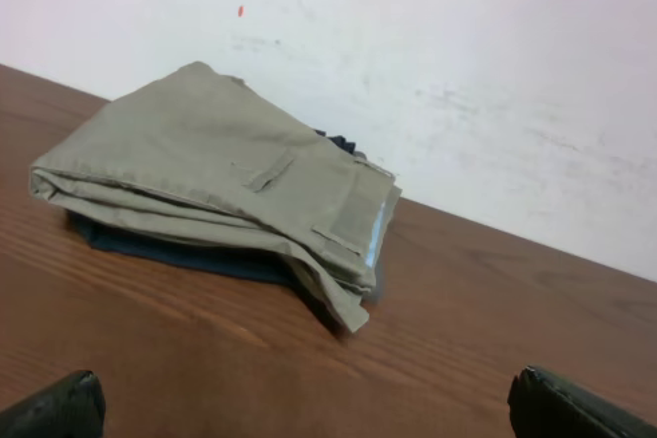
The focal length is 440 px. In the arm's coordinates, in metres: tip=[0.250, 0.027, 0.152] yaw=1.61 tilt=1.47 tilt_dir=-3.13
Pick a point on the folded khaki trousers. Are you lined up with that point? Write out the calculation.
Folded khaki trousers: at (224, 184)
Spot straight below the gripper: below the image
Offset right in the image ≈ -0.042 m
Offset up in the image ≈ 0.248 m
Image right, in the arm's axes = (cos(yaw), sin(yaw)) = (cos(1.61), sin(1.61)) = (-0.039, 0.999)
Image up, in the arm's axes = (-sin(yaw), cos(yaw)) = (-0.999, -0.039)
Move = offset right × image right + offset up × image up = -0.042 × (-0.039, 0.999) + 0.248 × (-0.999, -0.039) = (-0.246, -0.052) m
Target = tip + move = (0.250, 0.027) + (-0.246, -0.052) = (0.004, -0.025) m
Length of the move = √((-0.246)² + (-0.052)²) = 0.251 m
Lined up (within 0.02 m)? 0.251 ≥ 0.02, so no
